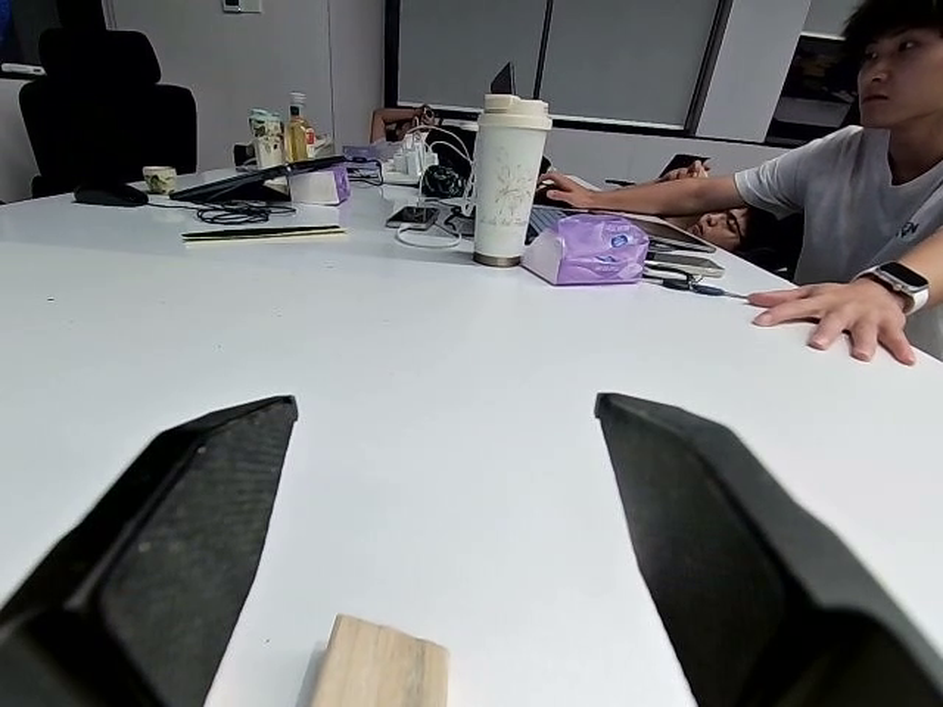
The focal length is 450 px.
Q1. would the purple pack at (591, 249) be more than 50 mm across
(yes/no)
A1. yes

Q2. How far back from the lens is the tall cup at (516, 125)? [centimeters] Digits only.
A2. 48.5

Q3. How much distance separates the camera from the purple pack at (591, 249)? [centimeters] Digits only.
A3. 50.0

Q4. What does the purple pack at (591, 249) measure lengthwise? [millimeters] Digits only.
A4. 141

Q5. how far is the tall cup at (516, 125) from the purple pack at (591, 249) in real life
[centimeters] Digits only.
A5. 15.6

